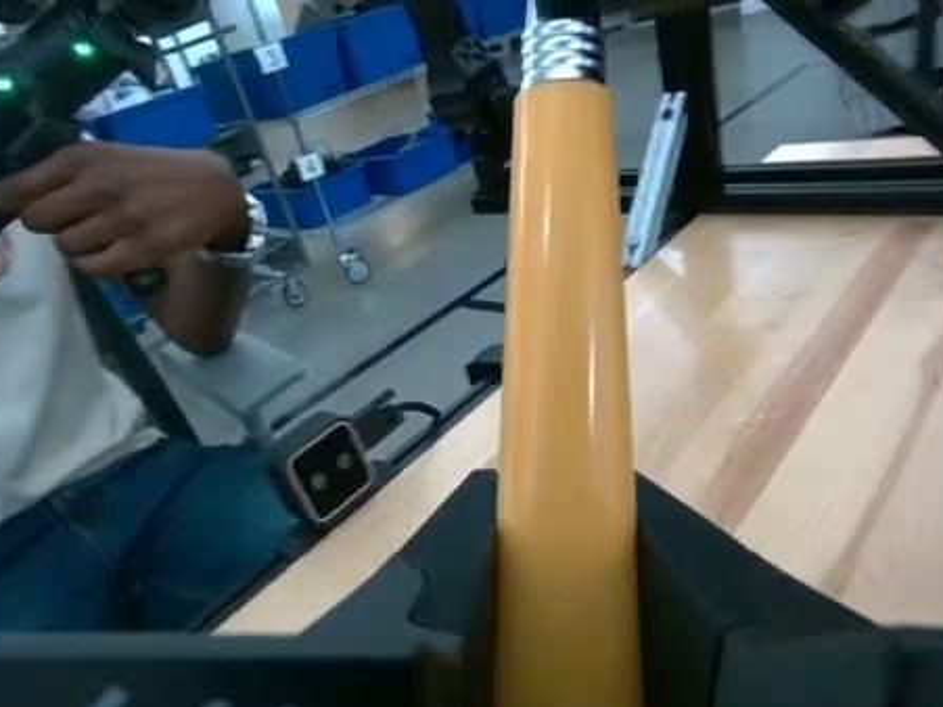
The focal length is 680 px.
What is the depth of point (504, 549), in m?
0.08
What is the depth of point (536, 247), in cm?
9.6
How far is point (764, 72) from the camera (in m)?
3.39
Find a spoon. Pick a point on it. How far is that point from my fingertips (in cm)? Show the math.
Where the fingertips would meet: at (538, 499), depth ≈ 10.9 cm
Spoon: at (565, 314), depth ≈ 9.2 cm
Ahead = object depth − fingertip depth = 9.2 − 10.9 = -1.7 cm
Right of the fingertips ≈ 0.2 cm
Down from the fingertips ≈ -2.8 cm
Distance = √(ahead² + right² + down²) = √((-1.7)² + 0.2² + (-2.8)²) = 3.3 cm
